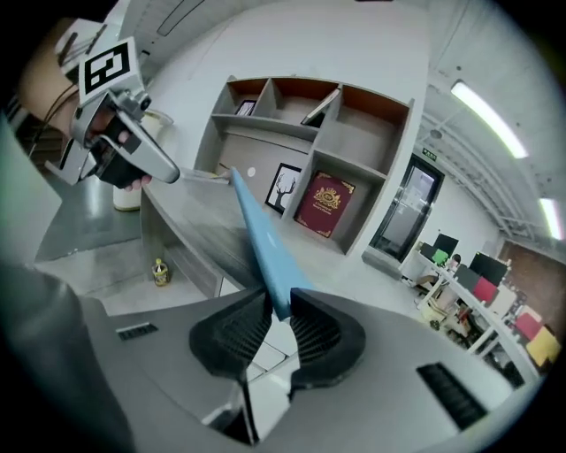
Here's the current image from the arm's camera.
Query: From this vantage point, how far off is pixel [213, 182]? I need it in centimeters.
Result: I'd say 61.4 cm.
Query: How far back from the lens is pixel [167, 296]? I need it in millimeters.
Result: I'd estimate 617 mm.
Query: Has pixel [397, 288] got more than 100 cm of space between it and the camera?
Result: Yes.
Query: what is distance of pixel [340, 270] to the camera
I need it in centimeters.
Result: Pixel [340, 270] sits about 30.8 cm away.
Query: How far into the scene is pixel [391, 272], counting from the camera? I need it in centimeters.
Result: Somewhere near 237.9 cm.
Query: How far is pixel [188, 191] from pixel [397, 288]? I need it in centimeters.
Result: 313.7 cm or so.
